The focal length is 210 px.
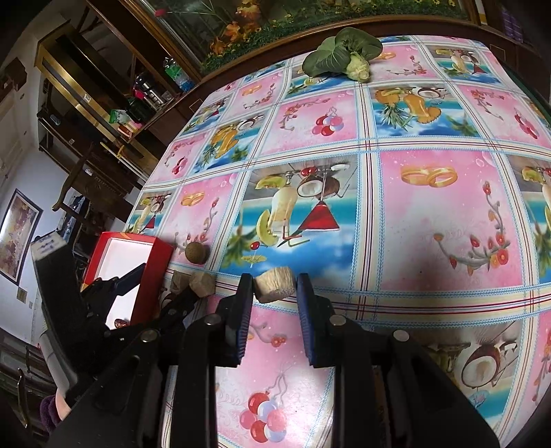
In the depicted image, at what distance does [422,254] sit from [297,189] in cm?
12.5

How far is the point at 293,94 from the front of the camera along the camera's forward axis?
0.309 meters

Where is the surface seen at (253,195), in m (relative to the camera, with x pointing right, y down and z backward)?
(-0.021, -0.034, -0.224)

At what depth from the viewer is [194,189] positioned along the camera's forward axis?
11.64 inches

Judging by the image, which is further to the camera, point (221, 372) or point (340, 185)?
point (340, 185)

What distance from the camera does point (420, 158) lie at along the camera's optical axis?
0.148m

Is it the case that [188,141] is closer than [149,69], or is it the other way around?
[188,141]

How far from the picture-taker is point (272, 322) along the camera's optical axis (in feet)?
0.481

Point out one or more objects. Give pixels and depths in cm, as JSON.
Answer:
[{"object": "fruit-print tablecloth", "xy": [430, 214], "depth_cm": 12.5}, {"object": "tan fruit chunk", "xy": [274, 284], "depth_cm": 11.2}]

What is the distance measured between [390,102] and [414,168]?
0.381 ft

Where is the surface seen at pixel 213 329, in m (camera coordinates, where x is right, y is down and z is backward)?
(-0.023, 0.039, -0.072)

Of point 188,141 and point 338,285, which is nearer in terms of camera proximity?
point 338,285

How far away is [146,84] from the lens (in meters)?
1.225

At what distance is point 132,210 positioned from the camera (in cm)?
37.7

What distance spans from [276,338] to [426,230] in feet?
0.438

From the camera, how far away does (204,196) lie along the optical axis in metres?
0.272

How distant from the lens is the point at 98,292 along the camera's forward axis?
157mm

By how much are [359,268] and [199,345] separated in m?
0.113
